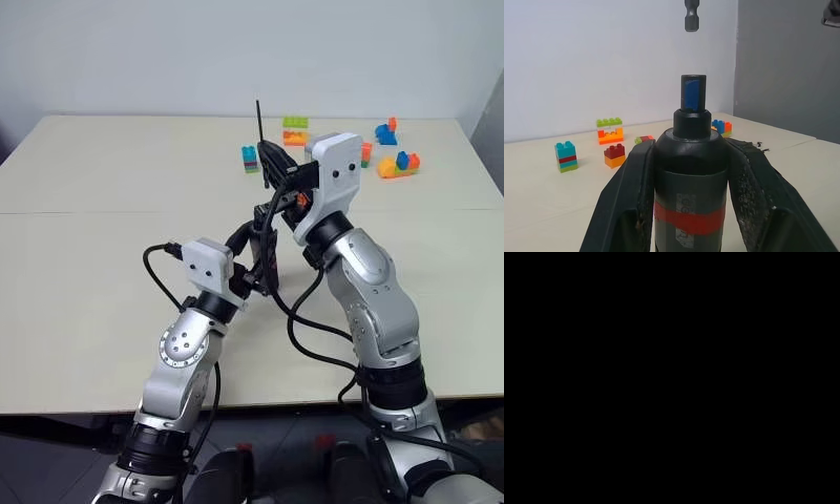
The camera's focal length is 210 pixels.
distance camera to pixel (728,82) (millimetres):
840
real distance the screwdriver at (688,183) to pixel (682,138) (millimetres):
18
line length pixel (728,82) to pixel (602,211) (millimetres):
847
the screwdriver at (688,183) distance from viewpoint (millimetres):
80
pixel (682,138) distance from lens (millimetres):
85
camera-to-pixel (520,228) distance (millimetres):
239
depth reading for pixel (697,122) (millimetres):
83
